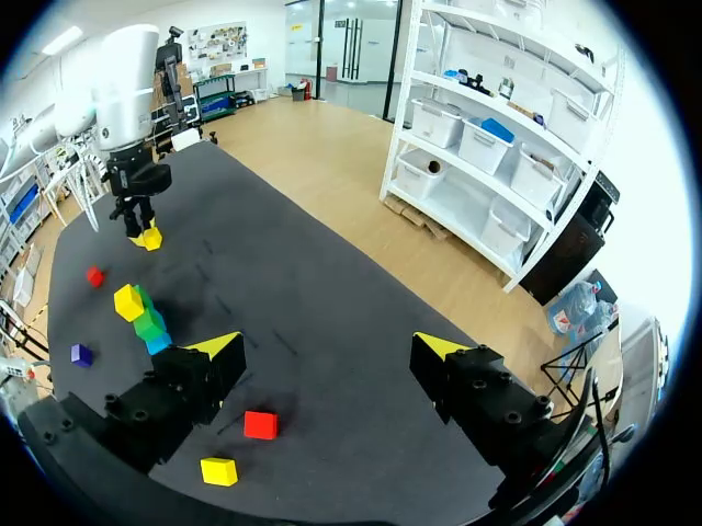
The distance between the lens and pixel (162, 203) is 44 cm.
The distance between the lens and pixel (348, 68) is 263 cm.
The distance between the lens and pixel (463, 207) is 141 cm.
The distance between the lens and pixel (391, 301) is 32 cm.
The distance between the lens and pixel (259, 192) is 47 cm.
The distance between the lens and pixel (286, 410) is 22 cm.
